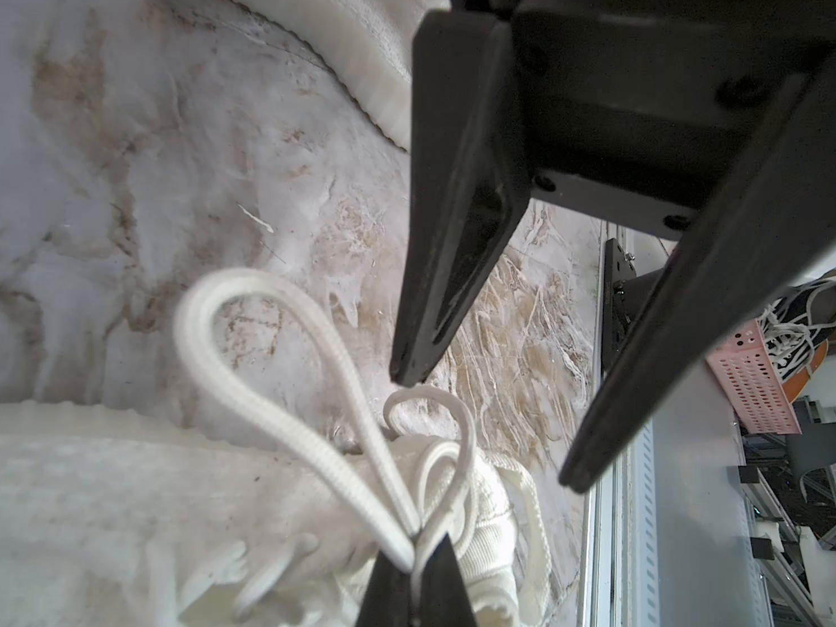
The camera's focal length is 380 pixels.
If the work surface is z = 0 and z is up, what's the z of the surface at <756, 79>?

Its height is 0.164 m.

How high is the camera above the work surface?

It's 0.161 m up.

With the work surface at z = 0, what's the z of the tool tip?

I'd estimate 0.080 m.

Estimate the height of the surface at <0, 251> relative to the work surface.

It's 0.000 m up.

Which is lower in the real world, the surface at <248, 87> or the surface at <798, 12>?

The surface at <248, 87> is lower.

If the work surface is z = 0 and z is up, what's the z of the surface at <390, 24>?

Its height is 0.047 m.

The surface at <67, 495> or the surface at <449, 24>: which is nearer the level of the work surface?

The surface at <67, 495> is lower.

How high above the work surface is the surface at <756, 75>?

Its height is 0.164 m.

